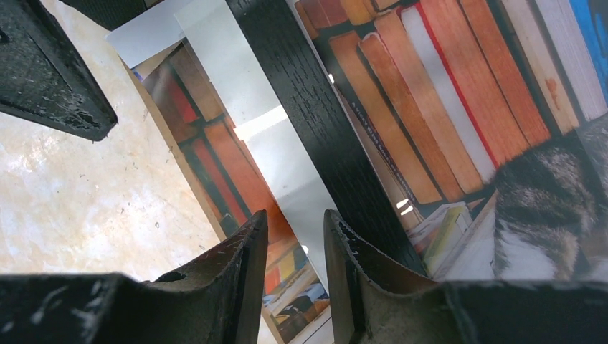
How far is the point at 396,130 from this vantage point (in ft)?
0.45

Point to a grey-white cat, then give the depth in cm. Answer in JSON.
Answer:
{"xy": [553, 194], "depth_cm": 13.2}

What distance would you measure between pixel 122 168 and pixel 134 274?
0.07m

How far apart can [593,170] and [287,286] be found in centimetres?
14.8

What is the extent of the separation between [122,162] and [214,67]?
3.00 inches

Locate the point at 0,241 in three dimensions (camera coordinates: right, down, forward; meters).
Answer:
(-0.198, 0.044, 0.200)

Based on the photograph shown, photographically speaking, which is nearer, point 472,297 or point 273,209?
point 472,297

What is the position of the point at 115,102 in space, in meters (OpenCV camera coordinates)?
(-0.099, -0.038, 0.162)

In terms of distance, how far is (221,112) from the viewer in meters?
0.15

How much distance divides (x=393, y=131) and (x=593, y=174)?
0.273ft

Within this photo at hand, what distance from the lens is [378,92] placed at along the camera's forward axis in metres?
0.14

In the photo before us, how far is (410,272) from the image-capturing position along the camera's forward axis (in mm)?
77

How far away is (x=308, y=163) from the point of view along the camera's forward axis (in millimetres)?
148

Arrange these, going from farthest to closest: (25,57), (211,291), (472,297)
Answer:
(25,57) > (211,291) > (472,297)

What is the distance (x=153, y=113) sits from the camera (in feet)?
0.52

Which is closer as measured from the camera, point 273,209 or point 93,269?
point 273,209

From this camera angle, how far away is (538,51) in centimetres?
12.1

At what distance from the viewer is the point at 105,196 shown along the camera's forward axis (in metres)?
0.18
